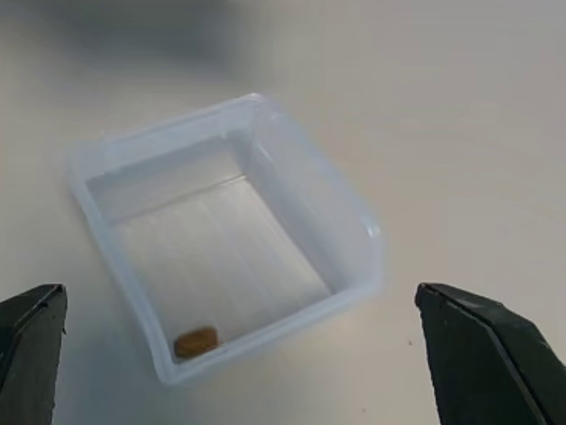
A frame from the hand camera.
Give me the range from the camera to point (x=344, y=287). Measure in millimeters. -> That's 281 mm.
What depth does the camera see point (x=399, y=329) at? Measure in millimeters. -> It's 271 mm away.
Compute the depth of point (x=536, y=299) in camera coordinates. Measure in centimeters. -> 29.3 cm or so.
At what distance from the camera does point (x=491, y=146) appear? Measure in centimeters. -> It's 36.1 cm away.
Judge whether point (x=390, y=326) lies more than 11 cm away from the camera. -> Yes.
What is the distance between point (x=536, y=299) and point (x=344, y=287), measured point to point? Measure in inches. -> Looks like 3.5 in.
